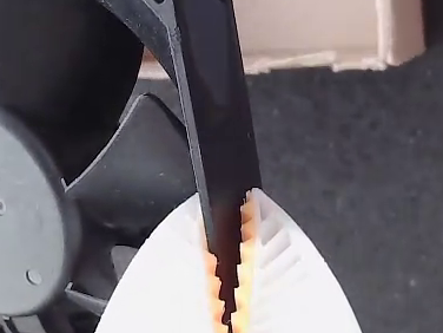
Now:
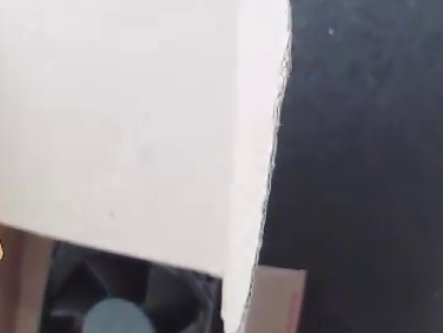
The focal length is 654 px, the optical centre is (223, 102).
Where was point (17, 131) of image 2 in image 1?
out of view
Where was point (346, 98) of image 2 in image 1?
out of view
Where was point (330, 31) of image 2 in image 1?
out of view
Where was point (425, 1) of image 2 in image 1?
out of view
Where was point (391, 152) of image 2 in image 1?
out of view
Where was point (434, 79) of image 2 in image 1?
out of view
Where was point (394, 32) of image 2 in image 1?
out of view
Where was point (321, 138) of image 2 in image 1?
out of view
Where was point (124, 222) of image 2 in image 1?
out of view
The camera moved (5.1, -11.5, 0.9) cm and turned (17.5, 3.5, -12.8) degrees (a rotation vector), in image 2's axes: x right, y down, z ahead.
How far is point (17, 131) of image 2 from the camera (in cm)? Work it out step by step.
In image 1: out of view, so can't triangulate
Depth by eye ≈ 25.8 cm
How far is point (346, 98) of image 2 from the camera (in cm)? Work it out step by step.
In image 1: out of view, so can't triangulate
Depth by eye ≈ 32.0 cm
